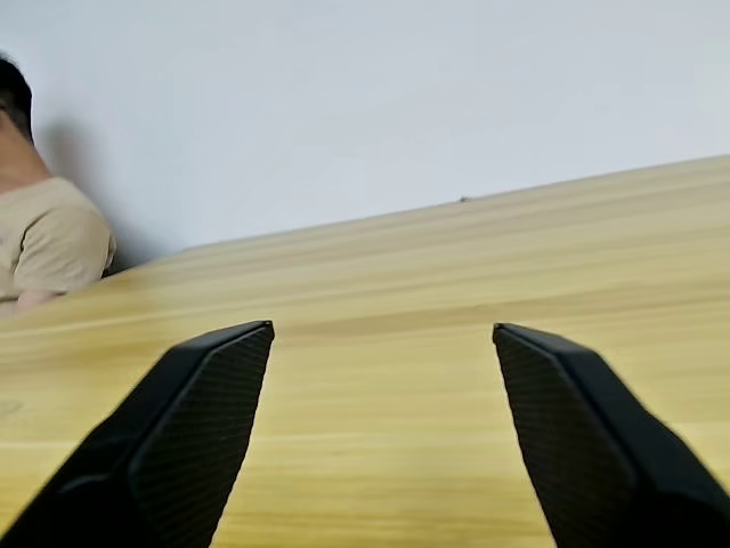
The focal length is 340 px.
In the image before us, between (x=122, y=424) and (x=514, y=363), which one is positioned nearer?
(x=122, y=424)

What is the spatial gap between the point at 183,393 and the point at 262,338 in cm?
3.4

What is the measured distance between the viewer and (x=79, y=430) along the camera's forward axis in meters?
0.209

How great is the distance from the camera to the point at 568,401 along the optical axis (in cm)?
6.5

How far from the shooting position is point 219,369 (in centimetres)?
7.2

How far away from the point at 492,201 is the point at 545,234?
8.76 inches

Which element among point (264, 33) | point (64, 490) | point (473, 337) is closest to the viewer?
point (64, 490)

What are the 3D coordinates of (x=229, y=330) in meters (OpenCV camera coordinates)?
(-0.035, 0.009, 0.085)

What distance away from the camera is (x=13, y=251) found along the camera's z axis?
59.3cm

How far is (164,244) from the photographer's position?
0.781m

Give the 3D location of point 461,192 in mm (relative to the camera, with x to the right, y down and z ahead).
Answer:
(157, -182, 612)

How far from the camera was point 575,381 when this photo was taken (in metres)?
0.064

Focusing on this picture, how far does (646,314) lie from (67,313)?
62.6 cm

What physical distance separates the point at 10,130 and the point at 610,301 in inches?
38.69

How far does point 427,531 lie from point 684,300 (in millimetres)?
228

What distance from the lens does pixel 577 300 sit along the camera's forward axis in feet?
0.829

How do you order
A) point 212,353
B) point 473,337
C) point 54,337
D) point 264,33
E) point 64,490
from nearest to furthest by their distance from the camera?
1. point 64,490
2. point 212,353
3. point 473,337
4. point 54,337
5. point 264,33

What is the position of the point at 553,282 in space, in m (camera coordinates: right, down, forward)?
(0.150, -0.011, 0.287)

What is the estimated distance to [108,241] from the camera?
68.1 centimetres

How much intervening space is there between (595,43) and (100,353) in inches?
28.38

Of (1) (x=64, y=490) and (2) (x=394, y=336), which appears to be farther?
(2) (x=394, y=336)

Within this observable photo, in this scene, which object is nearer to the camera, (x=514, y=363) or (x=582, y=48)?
(x=514, y=363)

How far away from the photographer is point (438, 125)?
574 millimetres
